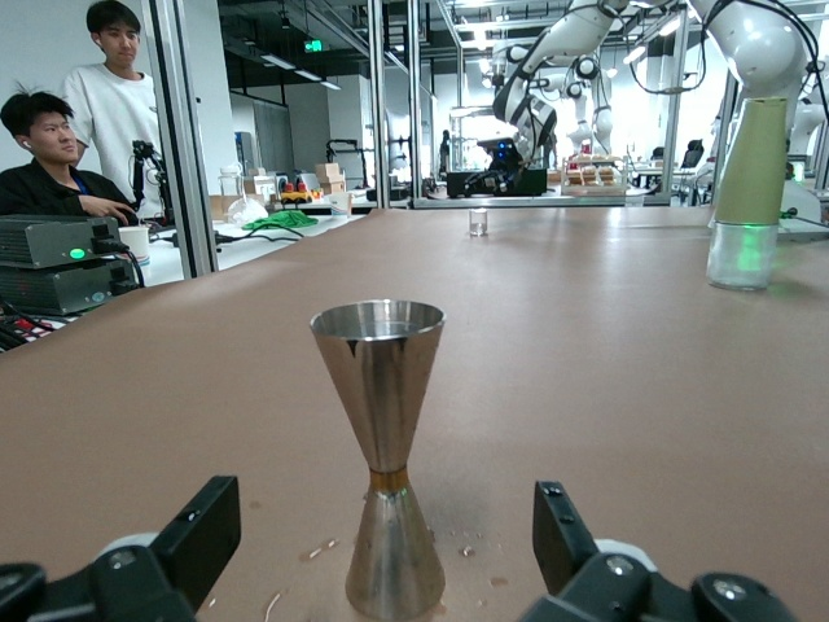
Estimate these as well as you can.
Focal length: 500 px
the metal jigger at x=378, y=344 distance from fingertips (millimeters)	55
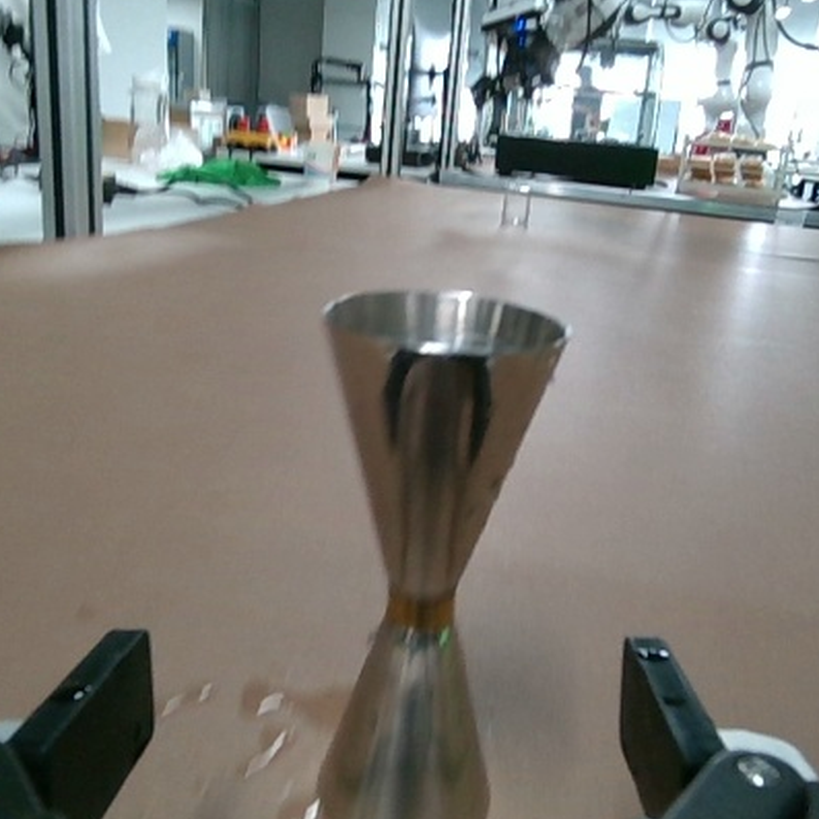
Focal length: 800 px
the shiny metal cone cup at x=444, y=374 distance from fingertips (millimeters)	69
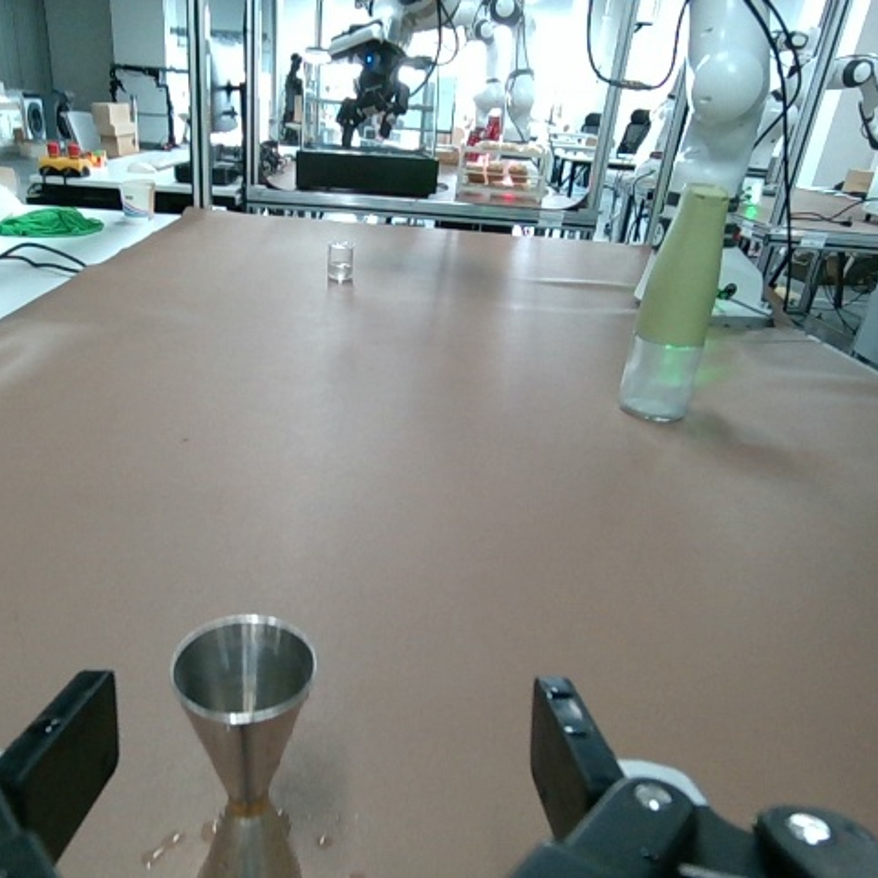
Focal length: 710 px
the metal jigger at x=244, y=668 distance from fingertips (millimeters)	93
